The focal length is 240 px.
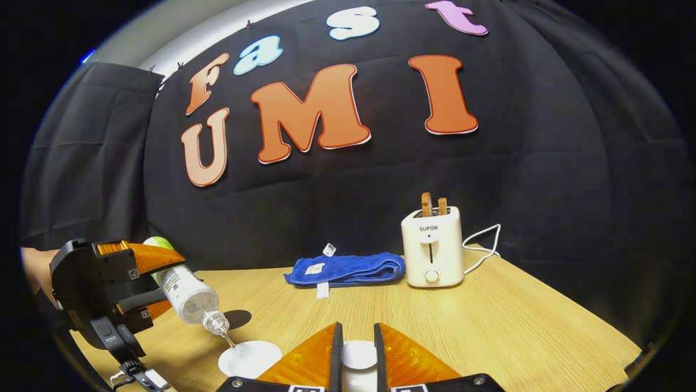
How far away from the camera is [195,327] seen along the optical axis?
1.047 ft

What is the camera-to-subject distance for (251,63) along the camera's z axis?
0.699 metres

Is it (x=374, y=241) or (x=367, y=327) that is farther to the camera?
(x=374, y=241)

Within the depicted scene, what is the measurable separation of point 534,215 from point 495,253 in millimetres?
181

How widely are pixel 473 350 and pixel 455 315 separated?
0.312 feet

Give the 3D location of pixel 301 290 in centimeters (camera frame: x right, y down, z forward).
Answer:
(-11.3, 25.4, 49.8)

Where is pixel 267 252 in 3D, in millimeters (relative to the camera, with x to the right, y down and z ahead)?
(-274, 210, 717)

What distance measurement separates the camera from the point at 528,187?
489 millimetres

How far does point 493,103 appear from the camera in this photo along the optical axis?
1.620 ft

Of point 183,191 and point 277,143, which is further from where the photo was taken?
point 183,191

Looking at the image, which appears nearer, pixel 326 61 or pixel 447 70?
pixel 447 70

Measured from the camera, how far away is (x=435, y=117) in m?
0.548

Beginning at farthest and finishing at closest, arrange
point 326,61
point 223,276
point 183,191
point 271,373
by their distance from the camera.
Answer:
point 183,191, point 223,276, point 326,61, point 271,373

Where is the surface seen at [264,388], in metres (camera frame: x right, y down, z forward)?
(-0.034, 0.083, 0.053)

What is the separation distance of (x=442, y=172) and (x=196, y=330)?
72.1 cm

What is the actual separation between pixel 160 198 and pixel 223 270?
506 millimetres

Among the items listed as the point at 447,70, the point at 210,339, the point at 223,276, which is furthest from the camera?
the point at 223,276

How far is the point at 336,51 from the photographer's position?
61.0 centimetres

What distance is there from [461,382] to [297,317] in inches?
14.95

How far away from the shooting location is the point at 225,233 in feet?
2.412

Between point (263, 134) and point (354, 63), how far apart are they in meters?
0.379

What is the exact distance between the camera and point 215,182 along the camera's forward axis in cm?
72.9

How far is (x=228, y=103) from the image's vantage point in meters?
0.717
